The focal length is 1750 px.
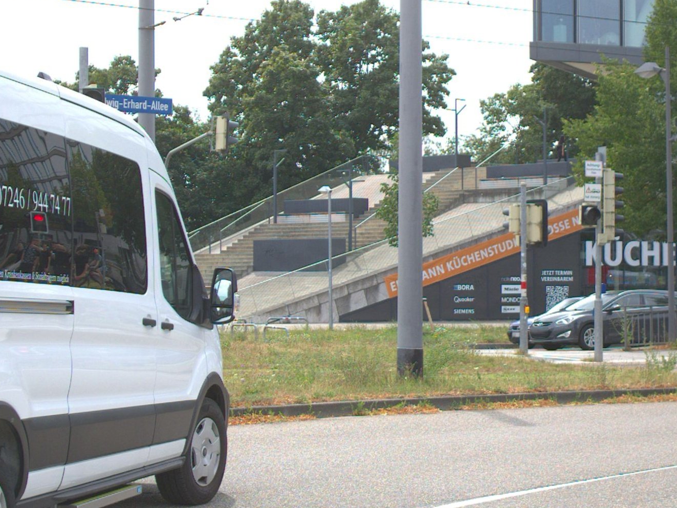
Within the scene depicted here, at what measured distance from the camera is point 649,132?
5108 cm

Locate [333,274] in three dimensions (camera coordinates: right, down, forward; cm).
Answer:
(-18, 76, 6512)

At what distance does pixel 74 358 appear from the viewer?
8.57 metres

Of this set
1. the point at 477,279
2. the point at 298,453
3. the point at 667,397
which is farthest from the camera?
the point at 477,279

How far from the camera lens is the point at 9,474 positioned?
7862mm

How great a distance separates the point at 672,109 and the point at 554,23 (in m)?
17.0

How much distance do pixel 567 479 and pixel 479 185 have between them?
60.4 m

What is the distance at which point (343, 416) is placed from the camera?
17506mm

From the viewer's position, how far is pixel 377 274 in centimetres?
6347

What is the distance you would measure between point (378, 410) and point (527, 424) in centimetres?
152

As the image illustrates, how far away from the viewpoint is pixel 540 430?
17.1 metres

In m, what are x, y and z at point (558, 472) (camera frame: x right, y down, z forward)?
(1.74, 1.71, 13.82)

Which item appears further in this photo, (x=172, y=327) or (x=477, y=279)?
(x=477, y=279)

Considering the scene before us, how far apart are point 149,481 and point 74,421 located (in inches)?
58.3

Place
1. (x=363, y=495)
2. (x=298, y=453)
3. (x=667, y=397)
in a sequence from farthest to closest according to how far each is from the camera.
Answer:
(x=667, y=397), (x=298, y=453), (x=363, y=495)

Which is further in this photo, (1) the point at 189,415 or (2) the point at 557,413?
(2) the point at 557,413

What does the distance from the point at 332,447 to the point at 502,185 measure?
5736cm

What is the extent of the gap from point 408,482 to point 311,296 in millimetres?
49424

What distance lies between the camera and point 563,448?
15489mm

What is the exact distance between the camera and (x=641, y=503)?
12.2 meters

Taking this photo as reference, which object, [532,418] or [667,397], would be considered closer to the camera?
[532,418]

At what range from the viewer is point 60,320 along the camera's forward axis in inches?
329

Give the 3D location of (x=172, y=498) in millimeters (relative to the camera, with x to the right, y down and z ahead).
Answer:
(-1028, 1503, 10834)
